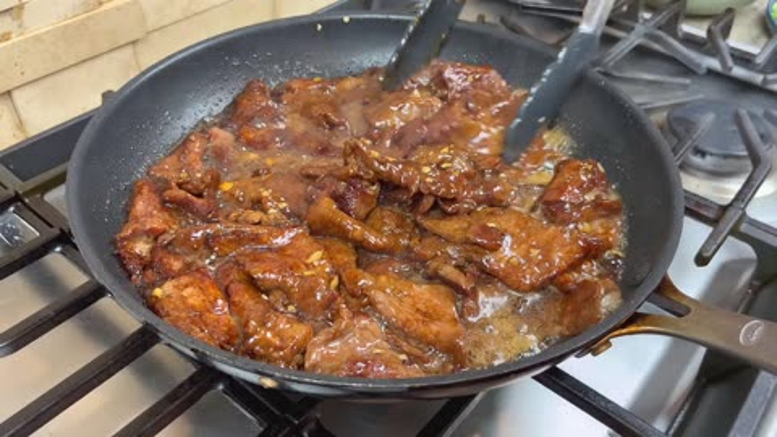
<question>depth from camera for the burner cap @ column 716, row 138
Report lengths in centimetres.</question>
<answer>Roughly 66.2 cm.</answer>
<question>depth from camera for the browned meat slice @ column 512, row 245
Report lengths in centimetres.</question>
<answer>Roughly 57.4 cm.</answer>
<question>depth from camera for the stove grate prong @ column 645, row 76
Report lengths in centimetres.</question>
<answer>Roughly 70.5 cm.</answer>
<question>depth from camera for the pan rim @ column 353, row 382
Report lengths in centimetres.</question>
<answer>Roughly 46.6 cm.</answer>
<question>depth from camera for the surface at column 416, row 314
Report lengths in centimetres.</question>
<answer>Roughly 54.5 cm.</answer>
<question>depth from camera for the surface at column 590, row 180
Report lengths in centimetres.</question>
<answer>Roughly 60.4 cm.</answer>
